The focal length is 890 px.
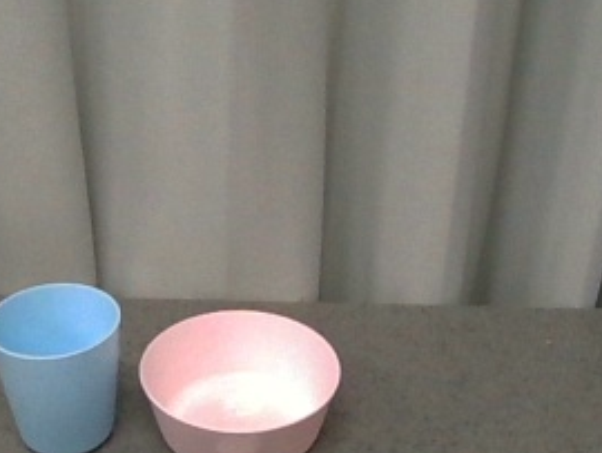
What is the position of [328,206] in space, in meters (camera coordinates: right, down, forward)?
(0.020, -0.014, 0.678)

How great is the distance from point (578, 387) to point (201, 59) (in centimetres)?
32.9

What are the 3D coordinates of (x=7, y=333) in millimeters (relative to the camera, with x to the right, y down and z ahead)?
(-172, 63, 506)

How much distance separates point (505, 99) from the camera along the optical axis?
0.66 meters

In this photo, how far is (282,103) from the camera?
60.8 cm

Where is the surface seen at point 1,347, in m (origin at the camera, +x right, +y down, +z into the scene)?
(-0.173, 0.070, 0.497)

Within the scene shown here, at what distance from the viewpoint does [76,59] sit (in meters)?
0.60

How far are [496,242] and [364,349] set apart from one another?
15.4 centimetres

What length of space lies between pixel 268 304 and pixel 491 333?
0.541ft

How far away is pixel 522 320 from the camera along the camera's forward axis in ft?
2.20

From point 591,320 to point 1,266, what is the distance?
445mm

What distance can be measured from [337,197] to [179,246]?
0.12 m

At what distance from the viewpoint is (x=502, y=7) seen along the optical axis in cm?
61.0

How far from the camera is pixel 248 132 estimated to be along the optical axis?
0.61m

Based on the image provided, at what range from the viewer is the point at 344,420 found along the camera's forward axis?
55.5 centimetres

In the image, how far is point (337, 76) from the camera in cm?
63.3

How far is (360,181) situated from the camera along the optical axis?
66.6 cm

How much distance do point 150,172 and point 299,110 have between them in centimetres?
11.5
